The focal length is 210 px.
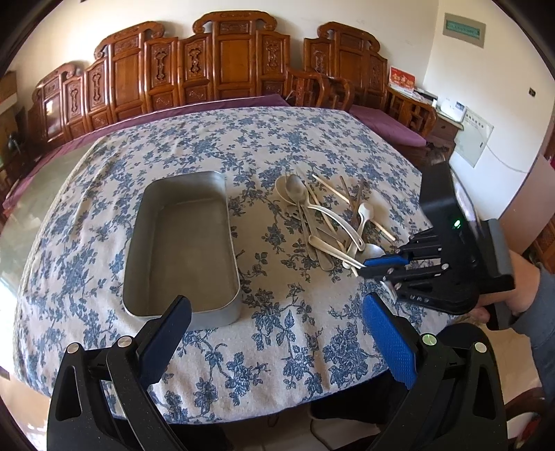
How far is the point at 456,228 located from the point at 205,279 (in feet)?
0.851

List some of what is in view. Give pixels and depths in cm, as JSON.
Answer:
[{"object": "round table", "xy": [243, 375], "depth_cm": 17.9}, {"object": "empty grey metal tray", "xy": [184, 243], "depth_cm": 27.5}]

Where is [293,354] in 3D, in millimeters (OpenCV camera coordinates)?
(17, 123, 198)

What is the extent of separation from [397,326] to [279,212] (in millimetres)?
267

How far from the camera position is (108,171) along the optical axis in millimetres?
386

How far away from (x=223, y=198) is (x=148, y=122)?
559 mm

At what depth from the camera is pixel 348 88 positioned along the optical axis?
0.754m

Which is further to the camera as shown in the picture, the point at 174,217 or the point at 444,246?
the point at 174,217

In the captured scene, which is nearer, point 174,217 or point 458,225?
point 458,225

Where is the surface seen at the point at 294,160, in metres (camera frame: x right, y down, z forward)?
(0.037, -0.159, 0.432)

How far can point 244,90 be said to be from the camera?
110.7 cm

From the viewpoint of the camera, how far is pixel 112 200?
321mm

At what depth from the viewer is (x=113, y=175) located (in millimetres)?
375

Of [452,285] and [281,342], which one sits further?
[281,342]

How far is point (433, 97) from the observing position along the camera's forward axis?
3.891ft

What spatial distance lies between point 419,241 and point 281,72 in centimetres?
137.7

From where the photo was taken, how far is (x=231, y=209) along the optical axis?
324mm

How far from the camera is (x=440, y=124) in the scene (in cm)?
107.4
